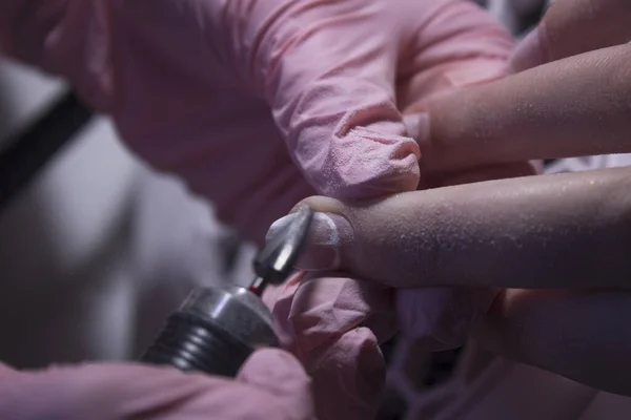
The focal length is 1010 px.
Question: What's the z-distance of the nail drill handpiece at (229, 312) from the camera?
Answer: The camera sees the nail drill handpiece at (229, 312) at a depth of 6.9 inches.

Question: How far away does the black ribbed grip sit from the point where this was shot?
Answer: The range from the camera to the black ribbed grip is 6.8 inches.

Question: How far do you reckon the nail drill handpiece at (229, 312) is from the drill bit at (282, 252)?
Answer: From the nail drill handpiece at (229, 312) to the drill bit at (282, 252) it is 0.6 inches.

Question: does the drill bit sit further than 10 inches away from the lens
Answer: No

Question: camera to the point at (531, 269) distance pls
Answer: The point at (531, 269) appears at a camera distance of 6.9 inches.

